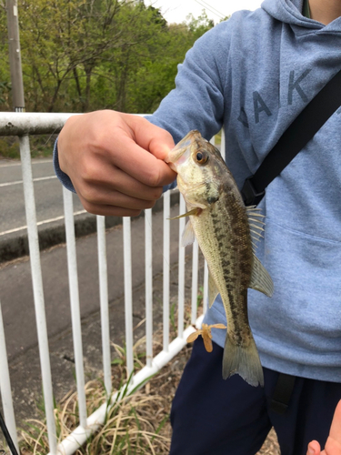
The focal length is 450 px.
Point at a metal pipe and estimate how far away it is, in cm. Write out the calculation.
Position in the image: (74, 304)
Edge pixels: (66, 189), (83, 426)
Apparent size = sqrt((83 - 66)^2 + (426 - 189)^2) = 238 px
True size ≈ 55.0 cm
Distance from the camera = focal length * true size / apparent size = 450 * 55.0 / 238 = 104.0 cm
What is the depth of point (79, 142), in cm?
56.0
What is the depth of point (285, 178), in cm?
75.3
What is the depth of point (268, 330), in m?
0.789
